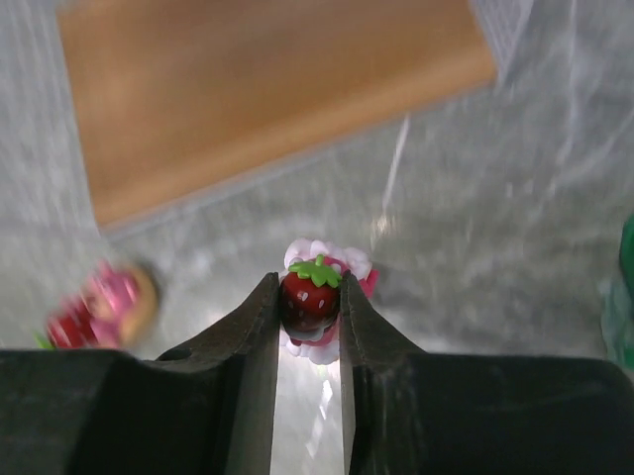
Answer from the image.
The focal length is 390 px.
Along the viewing direction, how far away is pixel (561, 126) (centimeters)? Round it.
Answer:
Approximately 22 centimeters.
I need to know which of pixel (117, 36) and pixel (584, 271) is farther from the camera.
Answer:
Pixel (117, 36).
Please determine how far apart pixel (466, 242) and pixel (561, 126) are. (Unit: centimeters) Round it.
Answer:
Approximately 9 centimeters.
depth from camera for pixel (348, 66)
(Unit: centimeters) Round it.
Answer:
Approximately 25 centimeters.
Pick the nearer of pixel (466, 242) and pixel (40, 269).
Answer:
Pixel (466, 242).
how far apart pixel (348, 66) and pixel (117, 36)
(Unit: centimeters) Round it.
Answer:
Approximately 19 centimeters.
What's the camera's distance to pixel (357, 38) (centimeters)? Round it.
Answer:
Approximately 24 centimeters.
